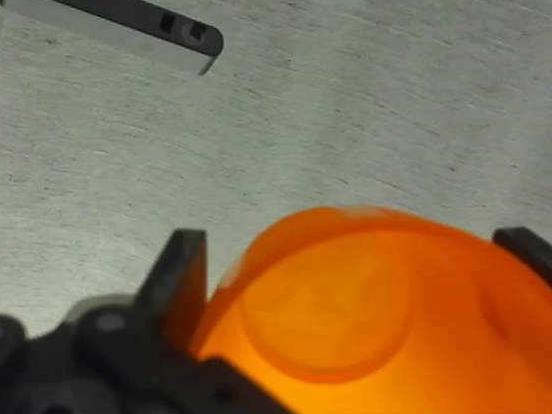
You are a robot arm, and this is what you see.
What's the z-distance of the surface at (489, 144) from the camera, in m? about 1.125 meters
Distance of the surface at (300, 193) from the lens, in m? about 1.114 meters
Please verify whether the lens is less than 0.5 meters from the surface at (482, 25). (yes/no) no
